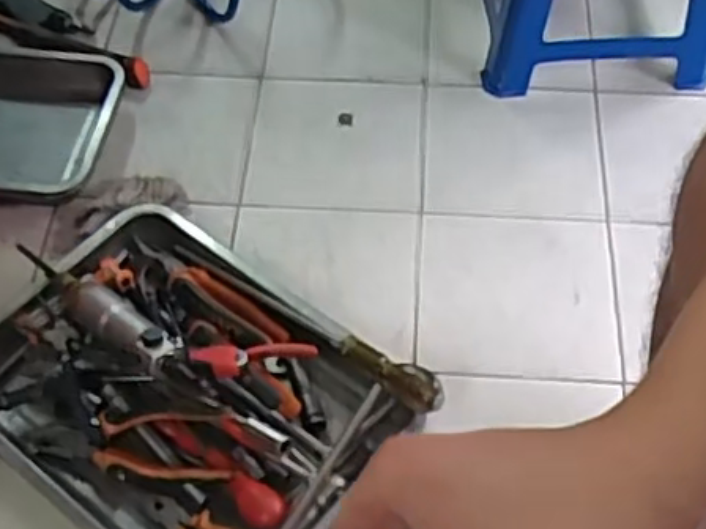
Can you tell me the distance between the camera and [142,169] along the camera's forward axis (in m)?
1.073

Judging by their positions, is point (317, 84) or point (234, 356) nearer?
point (234, 356)

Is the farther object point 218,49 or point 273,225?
point 218,49

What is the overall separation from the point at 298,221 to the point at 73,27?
43.1 cm

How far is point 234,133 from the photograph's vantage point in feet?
3.671

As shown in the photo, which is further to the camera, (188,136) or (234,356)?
(188,136)

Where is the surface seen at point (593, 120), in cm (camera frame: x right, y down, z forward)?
(29.2, -17.5, 116.7)

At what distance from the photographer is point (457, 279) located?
980 mm

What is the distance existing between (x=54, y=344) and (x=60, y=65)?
1.333 ft

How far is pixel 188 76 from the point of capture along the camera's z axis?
1185mm

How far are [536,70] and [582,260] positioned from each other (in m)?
0.269

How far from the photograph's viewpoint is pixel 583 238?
102.9 cm

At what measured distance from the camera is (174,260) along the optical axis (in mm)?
978

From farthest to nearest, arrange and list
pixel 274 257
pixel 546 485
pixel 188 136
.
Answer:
pixel 188 136 > pixel 274 257 > pixel 546 485

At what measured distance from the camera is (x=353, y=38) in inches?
48.57

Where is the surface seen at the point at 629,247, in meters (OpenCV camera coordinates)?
(0.304, -0.018, 1.049)

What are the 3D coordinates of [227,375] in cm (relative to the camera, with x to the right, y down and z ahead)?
(-11.1, 9.9, 83.6)

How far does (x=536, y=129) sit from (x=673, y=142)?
0.524 ft

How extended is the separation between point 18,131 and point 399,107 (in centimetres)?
46.3

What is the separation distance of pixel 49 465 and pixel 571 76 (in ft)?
2.429

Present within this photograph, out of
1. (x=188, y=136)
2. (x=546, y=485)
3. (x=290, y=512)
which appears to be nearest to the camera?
(x=546, y=485)

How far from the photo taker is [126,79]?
1100 mm

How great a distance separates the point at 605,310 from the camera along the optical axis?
3.177ft
